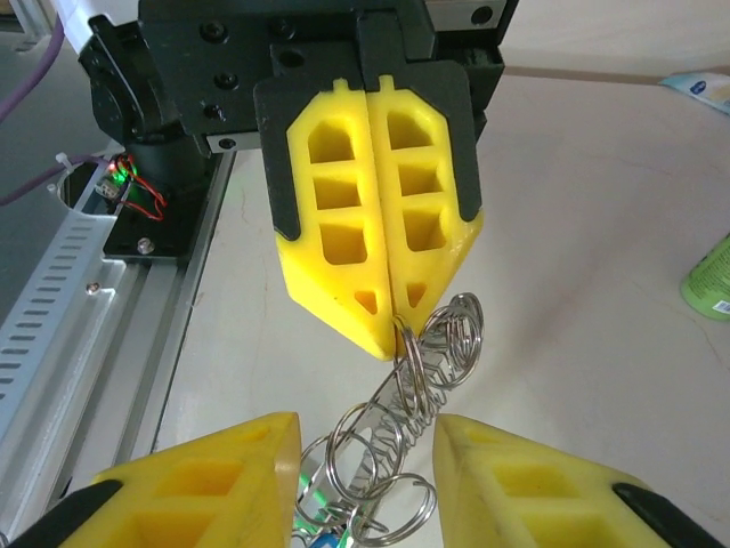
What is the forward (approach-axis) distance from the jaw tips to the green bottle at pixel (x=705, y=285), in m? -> 0.251 m forward.
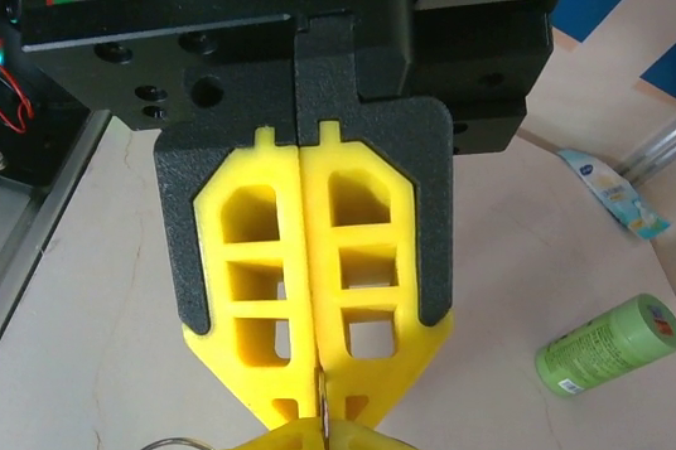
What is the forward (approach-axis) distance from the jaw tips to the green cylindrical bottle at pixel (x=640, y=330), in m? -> 0.242 m forward.
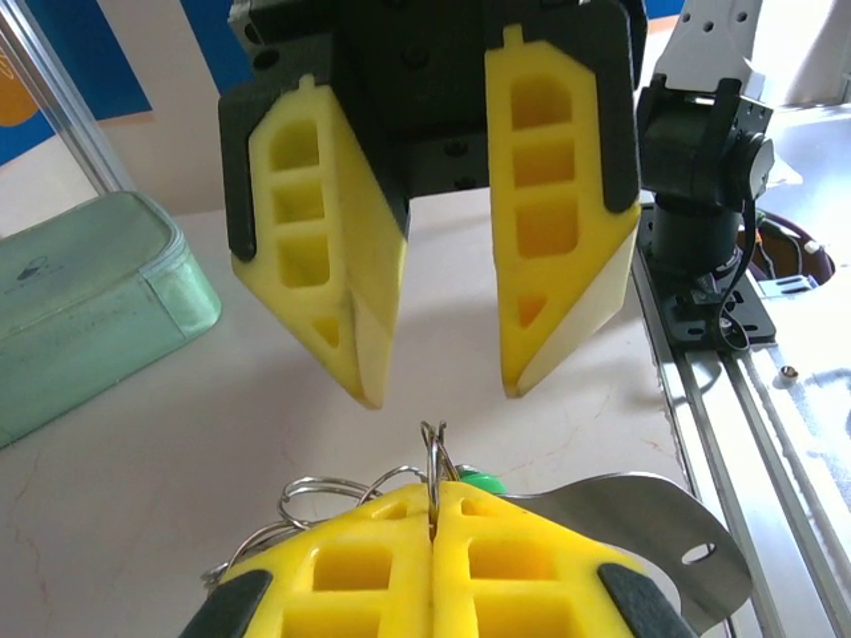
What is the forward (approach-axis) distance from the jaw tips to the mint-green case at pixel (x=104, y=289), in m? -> 0.336 m forward.
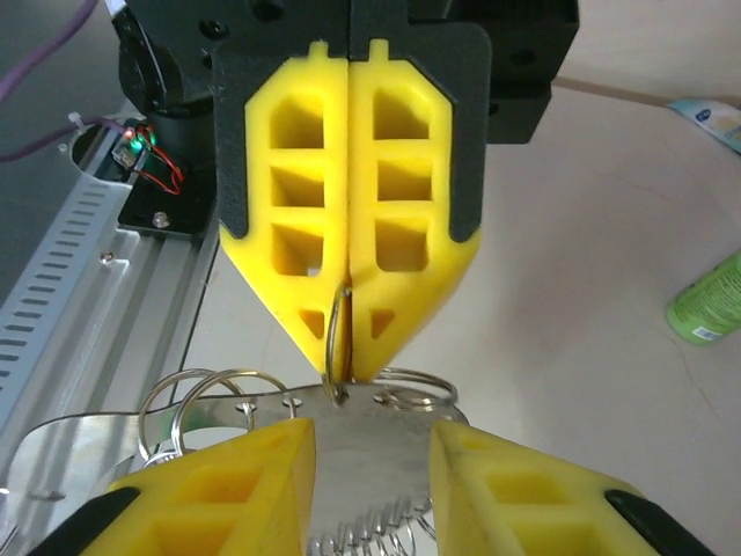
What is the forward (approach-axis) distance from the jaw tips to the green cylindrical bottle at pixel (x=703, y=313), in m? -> 0.262 m forward.
